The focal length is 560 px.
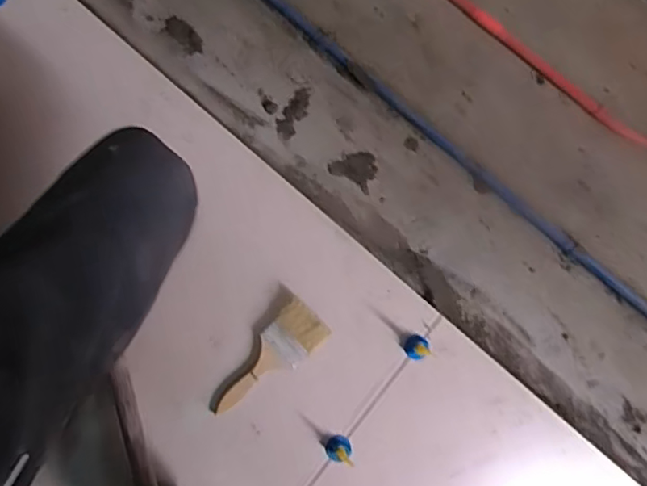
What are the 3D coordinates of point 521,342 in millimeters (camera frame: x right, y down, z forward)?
(276, 136, 878)

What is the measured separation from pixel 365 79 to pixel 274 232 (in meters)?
0.28

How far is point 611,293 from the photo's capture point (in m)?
0.91

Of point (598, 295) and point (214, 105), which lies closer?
point (214, 105)

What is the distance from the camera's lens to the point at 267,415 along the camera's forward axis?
781mm

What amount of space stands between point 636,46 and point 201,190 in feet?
2.36

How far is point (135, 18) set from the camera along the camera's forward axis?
2.600 ft

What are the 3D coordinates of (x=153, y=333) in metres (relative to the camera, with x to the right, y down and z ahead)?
(-0.232, 0.118, 0.753)

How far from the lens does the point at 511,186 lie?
0.89m

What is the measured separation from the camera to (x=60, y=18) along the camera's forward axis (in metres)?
0.73

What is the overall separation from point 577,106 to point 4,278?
32.74 inches

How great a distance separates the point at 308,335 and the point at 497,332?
28.4 cm

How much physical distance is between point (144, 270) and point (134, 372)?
0.30 meters

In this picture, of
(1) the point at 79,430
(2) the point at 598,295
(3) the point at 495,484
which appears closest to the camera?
(1) the point at 79,430

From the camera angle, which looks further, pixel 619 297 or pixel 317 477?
pixel 619 297

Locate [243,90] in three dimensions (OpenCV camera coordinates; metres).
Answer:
(-0.124, -0.232, 0.823)

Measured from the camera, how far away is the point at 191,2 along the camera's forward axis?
807 millimetres

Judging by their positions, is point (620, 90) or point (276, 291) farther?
point (620, 90)

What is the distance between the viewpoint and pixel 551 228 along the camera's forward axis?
89.6cm

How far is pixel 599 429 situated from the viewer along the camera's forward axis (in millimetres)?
893

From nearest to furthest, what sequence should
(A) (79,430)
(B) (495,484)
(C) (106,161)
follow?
(C) (106,161)
(A) (79,430)
(B) (495,484)

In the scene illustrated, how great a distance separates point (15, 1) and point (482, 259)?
2.540 feet

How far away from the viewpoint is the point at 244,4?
82.2 centimetres
